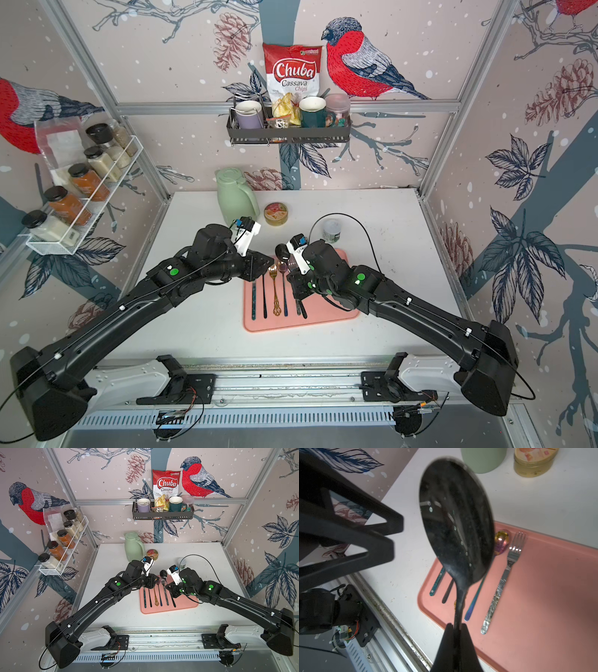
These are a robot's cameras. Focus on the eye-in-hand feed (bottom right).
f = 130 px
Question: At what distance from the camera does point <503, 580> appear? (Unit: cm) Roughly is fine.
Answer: 27 cm, roughly.

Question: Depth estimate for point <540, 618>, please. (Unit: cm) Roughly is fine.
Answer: Point <540, 618> sits about 23 cm away.

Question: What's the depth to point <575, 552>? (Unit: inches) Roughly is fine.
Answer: Approximately 9 in.

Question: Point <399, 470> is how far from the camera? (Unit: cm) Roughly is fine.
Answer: I'd estimate 59 cm.

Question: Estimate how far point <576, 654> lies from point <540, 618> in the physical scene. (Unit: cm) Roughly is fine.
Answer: 7 cm or so.

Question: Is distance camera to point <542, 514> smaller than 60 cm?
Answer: yep

